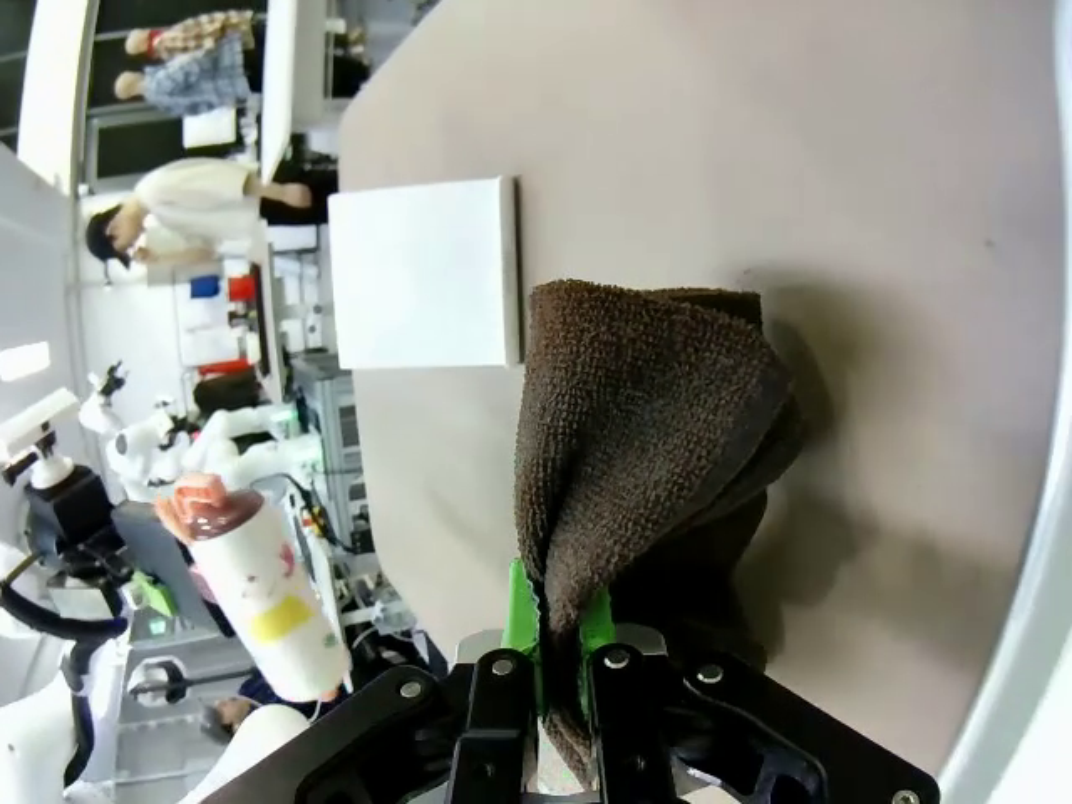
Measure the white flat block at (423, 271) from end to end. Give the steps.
Actual span ≈ 10.7 cm
Endpoints: (421, 187), (427, 368)
Span in pixels = √((427 - 421)² + (368 - 187)²) = 181 px
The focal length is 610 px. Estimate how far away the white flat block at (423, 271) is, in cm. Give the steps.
Depth = focal length × actual span / span in pixels = 610 × 10.7 / 181 = 36.1 cm
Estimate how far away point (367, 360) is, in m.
0.366
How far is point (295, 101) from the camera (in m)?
1.298
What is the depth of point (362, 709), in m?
0.093
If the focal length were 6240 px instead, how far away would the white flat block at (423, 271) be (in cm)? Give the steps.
Depth = focal length × actual span / span in pixels = 6240 × 10.7 / 181 = 368.9 cm
